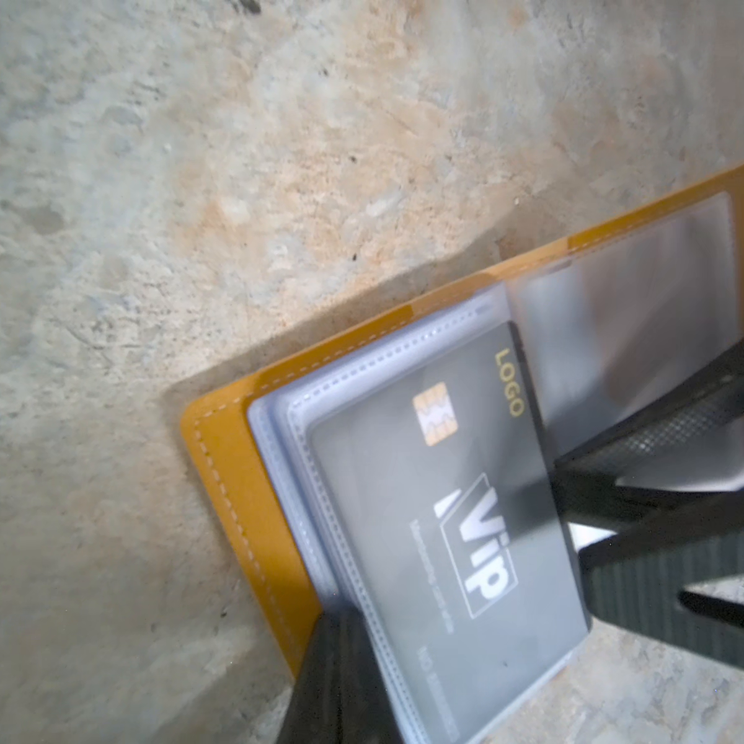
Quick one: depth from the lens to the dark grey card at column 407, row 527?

Roughly 0.089 metres

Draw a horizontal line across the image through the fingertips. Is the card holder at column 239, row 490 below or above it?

Above

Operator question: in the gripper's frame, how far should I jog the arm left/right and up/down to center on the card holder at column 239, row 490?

Left by 0.019 metres, up by 0.034 metres

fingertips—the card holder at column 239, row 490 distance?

Roughly 0.039 metres

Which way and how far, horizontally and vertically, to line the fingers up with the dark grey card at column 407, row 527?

Right by 0.016 metres, up by 0.024 metres

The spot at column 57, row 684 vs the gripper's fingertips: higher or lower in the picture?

Lower

